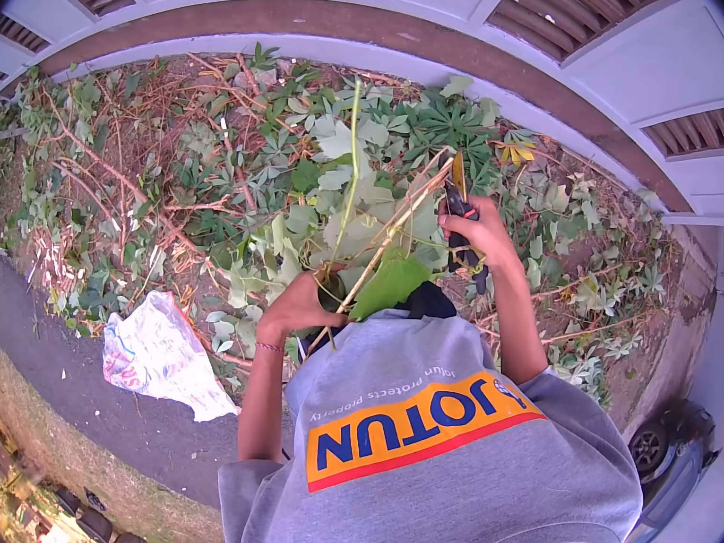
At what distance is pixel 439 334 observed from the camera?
1.059ft

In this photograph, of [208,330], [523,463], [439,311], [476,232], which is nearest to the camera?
[523,463]

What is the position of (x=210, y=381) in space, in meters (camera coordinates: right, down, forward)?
(-0.780, 0.562, 1.272)

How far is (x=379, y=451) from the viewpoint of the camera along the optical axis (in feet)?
0.629

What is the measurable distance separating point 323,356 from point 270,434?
0.147 m

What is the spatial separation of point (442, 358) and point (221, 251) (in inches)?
46.99

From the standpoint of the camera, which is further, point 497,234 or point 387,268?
point 387,268

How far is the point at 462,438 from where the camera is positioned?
18.2 centimetres

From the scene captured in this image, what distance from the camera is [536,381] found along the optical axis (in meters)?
0.333

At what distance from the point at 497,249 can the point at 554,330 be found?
1.648 m

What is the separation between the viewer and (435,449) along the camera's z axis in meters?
0.179

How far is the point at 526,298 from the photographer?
33.3 cm

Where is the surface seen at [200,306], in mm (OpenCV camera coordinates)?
(-833, 177, 1332)

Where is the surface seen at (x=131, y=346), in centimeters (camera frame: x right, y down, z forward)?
(-129.1, 41.2, 120.9)

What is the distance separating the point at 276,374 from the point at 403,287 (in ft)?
0.741

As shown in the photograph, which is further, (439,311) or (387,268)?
(439,311)

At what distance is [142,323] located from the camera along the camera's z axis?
119.9 centimetres

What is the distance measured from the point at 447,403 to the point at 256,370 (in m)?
0.281

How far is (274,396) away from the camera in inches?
14.95

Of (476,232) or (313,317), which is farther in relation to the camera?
(313,317)

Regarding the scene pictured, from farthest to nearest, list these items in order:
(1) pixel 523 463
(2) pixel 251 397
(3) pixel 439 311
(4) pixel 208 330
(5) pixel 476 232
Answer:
1. (4) pixel 208 330
2. (3) pixel 439 311
3. (2) pixel 251 397
4. (5) pixel 476 232
5. (1) pixel 523 463

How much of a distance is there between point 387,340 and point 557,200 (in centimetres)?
154.9

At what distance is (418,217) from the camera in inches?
14.54
